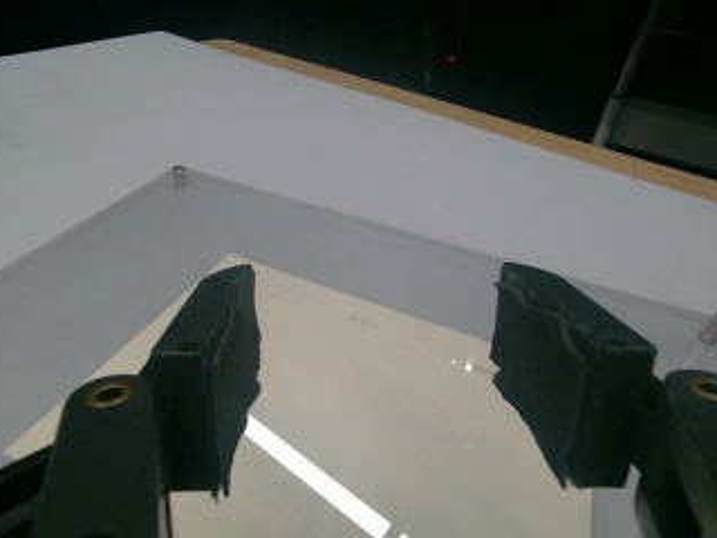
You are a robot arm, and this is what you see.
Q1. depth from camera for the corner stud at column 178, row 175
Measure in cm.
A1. Approx. 31.4 centimeters.

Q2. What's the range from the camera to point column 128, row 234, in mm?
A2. Approx. 263 millimeters.

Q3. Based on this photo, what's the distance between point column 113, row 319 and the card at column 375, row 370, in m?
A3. Approx. 0.118 meters.

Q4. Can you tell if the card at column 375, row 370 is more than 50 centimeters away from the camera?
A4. No.

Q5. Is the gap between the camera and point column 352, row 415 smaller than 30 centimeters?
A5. Yes.

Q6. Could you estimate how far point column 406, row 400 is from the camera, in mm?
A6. Approx. 192 millimeters.

